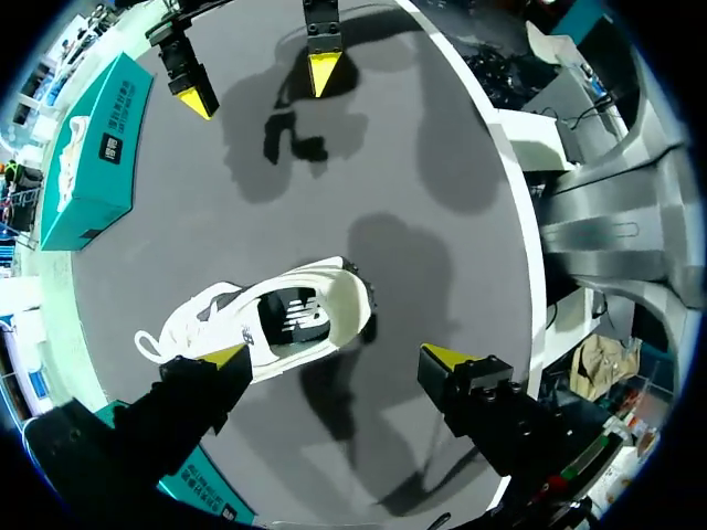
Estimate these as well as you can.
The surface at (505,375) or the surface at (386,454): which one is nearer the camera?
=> The surface at (505,375)
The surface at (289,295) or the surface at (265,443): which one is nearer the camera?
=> The surface at (289,295)
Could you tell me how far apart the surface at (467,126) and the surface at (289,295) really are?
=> 34.1 centimetres
